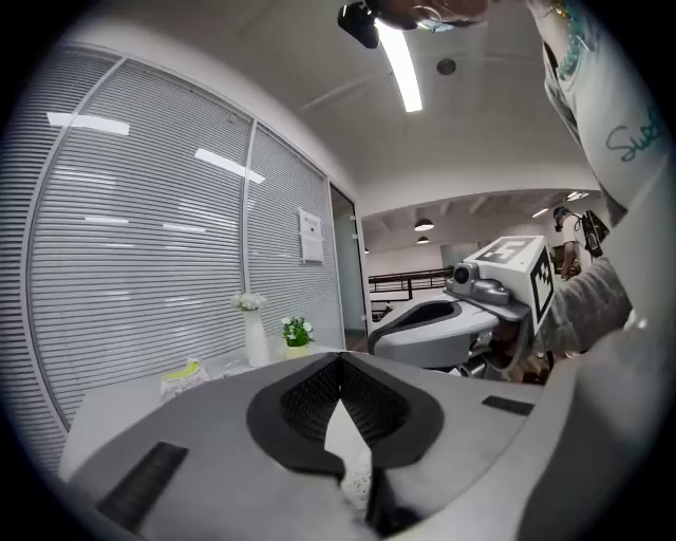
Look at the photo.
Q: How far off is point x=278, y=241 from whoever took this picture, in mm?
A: Maybe 1182 millimetres.
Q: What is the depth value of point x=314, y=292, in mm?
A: 1505 millimetres.
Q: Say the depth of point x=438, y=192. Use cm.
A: Depth: 222.4 centimetres.
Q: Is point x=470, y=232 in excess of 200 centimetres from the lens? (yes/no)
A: Yes
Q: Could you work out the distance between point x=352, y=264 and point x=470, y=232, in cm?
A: 409.9 centimetres
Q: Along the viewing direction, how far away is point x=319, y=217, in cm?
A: Point x=319, y=217 sits about 173.6 centimetres away.
